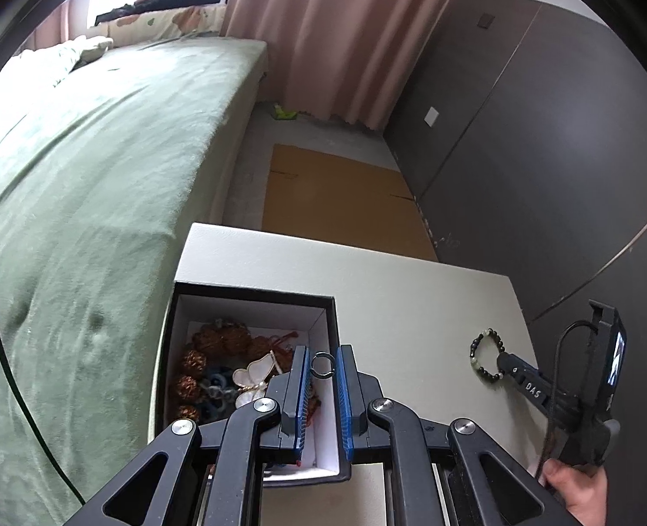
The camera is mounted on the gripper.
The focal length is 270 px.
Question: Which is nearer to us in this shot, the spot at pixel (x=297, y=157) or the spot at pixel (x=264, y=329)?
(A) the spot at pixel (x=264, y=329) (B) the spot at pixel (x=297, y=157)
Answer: A

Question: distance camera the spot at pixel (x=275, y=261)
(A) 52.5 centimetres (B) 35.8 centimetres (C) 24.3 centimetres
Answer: C

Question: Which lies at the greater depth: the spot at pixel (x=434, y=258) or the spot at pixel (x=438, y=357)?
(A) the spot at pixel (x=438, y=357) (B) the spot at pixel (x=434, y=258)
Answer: B

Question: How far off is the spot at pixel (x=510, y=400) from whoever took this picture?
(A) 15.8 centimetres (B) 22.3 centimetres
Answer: B

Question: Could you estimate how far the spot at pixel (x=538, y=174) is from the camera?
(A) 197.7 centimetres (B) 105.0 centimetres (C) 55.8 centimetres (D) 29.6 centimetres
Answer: C

